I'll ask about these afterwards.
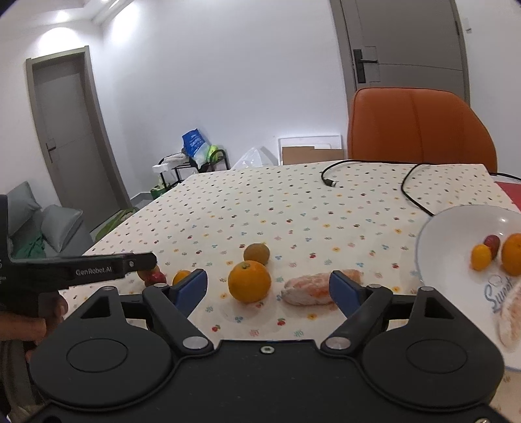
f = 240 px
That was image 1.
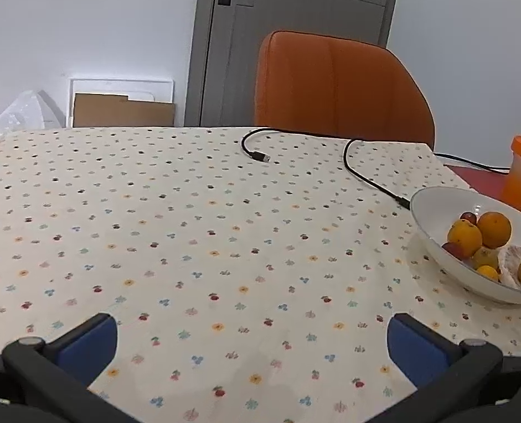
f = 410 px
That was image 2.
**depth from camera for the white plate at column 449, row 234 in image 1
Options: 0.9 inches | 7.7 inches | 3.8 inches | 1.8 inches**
7.7 inches

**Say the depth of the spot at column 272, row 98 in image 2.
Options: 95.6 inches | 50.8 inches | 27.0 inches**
27.0 inches

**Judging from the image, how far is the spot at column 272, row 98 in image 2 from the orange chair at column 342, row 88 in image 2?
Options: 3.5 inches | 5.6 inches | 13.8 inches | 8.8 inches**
8.8 inches

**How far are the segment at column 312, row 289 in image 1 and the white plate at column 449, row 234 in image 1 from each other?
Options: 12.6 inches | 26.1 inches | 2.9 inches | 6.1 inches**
6.1 inches

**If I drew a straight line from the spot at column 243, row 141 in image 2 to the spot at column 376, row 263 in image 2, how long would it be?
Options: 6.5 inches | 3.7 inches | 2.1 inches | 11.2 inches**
11.2 inches

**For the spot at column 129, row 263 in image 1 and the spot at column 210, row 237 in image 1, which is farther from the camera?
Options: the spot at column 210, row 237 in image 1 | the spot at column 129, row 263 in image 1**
the spot at column 210, row 237 in image 1

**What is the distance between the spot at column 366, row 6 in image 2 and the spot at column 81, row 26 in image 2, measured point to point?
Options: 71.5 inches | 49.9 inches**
49.9 inches

